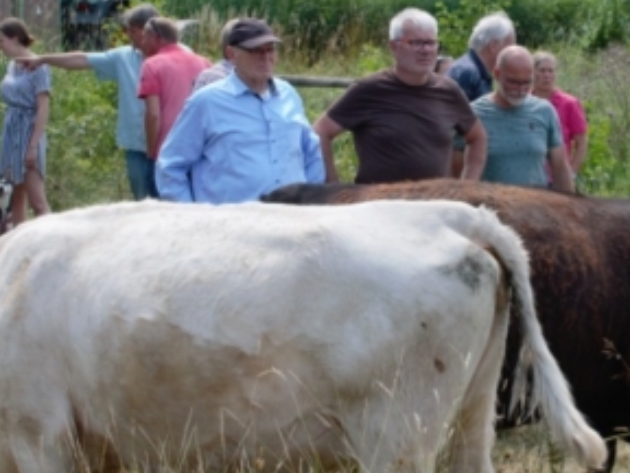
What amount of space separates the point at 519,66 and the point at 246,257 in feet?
10.8

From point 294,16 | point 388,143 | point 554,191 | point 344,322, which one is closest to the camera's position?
point 344,322

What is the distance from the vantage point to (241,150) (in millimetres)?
6836

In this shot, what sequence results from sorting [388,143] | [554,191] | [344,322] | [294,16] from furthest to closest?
1. [294,16]
2. [388,143]
3. [554,191]
4. [344,322]

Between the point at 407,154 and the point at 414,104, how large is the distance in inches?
9.4

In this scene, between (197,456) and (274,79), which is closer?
(197,456)

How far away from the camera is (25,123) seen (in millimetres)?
11375

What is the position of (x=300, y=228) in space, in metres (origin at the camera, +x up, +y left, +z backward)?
(0.02, 0.04, -4.80)

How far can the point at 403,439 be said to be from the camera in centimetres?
465

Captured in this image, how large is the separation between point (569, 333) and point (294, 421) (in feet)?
4.60

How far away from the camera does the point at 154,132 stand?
30.6 ft

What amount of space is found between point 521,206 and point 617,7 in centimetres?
2230

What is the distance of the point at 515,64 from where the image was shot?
7667mm

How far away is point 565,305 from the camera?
5662 millimetres

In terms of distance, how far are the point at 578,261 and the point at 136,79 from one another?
532cm

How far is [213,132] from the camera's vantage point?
22.4ft

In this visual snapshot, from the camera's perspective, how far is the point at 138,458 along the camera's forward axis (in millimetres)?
4942

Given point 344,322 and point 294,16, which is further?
point 294,16

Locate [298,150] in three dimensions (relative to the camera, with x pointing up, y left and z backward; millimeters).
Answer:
(389, 72, -6996)

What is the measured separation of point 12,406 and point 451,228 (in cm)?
147

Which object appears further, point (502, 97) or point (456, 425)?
point (502, 97)

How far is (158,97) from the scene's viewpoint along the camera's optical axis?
9203 millimetres

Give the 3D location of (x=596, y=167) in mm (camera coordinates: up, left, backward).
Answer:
(558, -2281, -12450)
